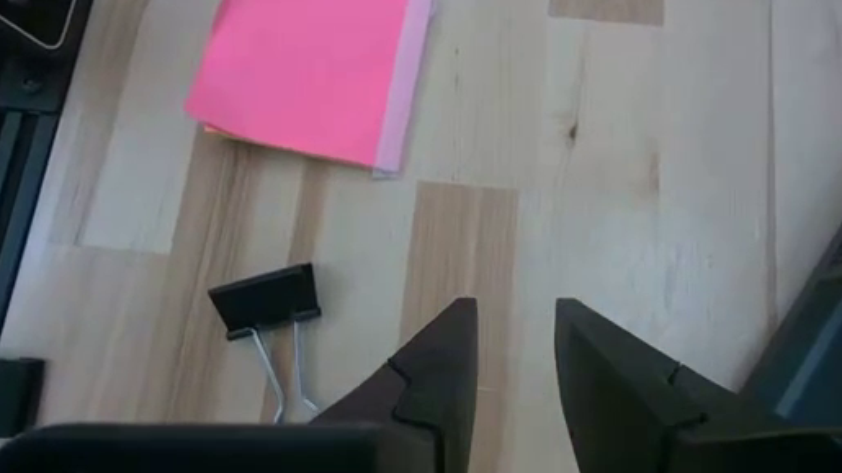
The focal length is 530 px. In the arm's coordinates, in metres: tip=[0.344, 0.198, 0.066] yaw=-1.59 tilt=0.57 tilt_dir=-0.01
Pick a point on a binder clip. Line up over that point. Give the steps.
Binder clip: pixel (265, 301)
Spot straight below the gripper: (498, 326)
Gap right in the image ≈ -0.080 m
Gap up in the image ≈ 0.008 m
Image right, in the arm's axes = (cos(yaw), sin(yaw)) = (cos(-1.59), sin(-1.59)) = (-0.019, -1.000)
Image up, in the arm's axes = (-sin(yaw), cos(yaw)) = (1.000, -0.019)
Move = gap right * image right + gap up * image up = -0.080 * (-0.019, -1.000) + 0.008 * (1.000, -0.019) = (0.010, 0.080) m
Target = tip + move = (0.344, 0.198) + (0.010, 0.080) = (0.354, 0.278) m
Length of the move = sqrt(0.010^2 + 0.080^2) = 0.081 m
Lined up already (within 0.02 m)? 0.081 >= 0.02, so no
